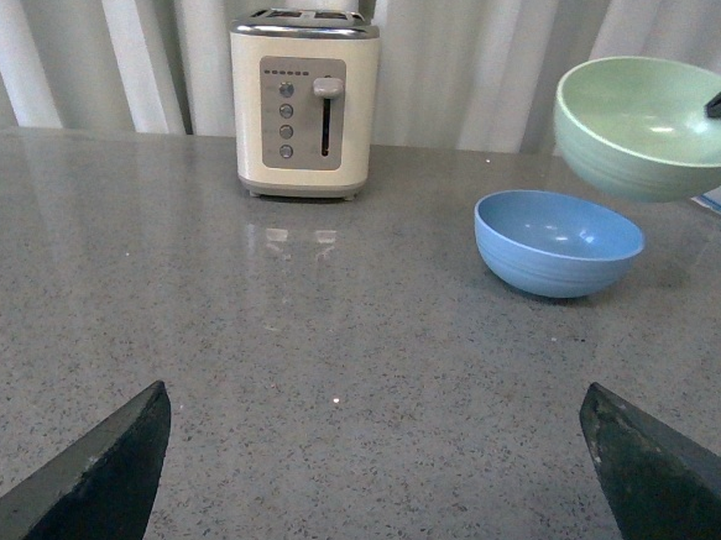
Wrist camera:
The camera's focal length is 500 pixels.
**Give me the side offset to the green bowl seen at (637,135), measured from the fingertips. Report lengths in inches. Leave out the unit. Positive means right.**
9.9

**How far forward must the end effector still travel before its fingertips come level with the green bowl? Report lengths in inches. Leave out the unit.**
13.4

